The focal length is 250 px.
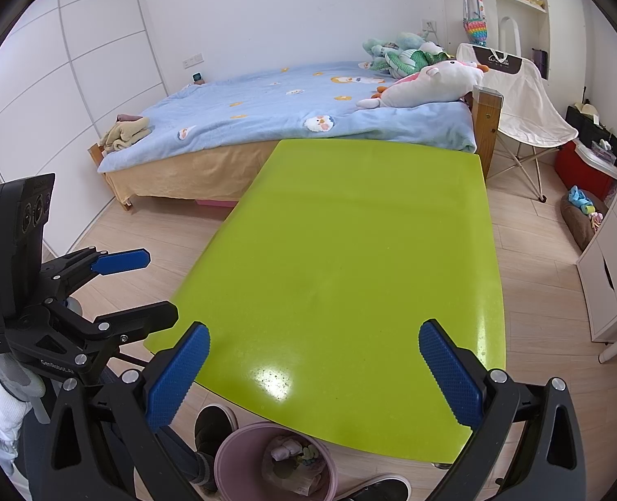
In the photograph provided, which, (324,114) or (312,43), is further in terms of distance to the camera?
(312,43)

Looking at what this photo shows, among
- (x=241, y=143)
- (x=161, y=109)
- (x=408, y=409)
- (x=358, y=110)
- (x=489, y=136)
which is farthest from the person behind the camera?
(x=161, y=109)

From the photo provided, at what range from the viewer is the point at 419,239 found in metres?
0.333

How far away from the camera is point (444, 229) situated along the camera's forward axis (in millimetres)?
336

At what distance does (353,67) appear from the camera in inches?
48.01

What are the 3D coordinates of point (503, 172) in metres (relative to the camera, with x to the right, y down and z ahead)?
(1.035, -0.418, 0.993)

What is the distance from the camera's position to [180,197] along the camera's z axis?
102.6cm

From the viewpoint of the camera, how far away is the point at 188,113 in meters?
1.120

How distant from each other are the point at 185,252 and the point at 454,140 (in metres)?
1.050

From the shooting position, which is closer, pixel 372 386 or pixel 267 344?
pixel 372 386

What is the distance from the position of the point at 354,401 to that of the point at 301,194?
34.2 cm

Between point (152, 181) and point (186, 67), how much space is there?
1.453m

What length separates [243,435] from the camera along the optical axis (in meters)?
0.347

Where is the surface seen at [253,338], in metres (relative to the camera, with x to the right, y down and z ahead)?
(-0.065, 0.102, 0.275)

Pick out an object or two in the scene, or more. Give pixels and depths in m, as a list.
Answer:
- pink bin (230, 457): 0.328 m

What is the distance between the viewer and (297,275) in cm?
32.5

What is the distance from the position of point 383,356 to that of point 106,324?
243 mm

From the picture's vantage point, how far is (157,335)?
294 millimetres
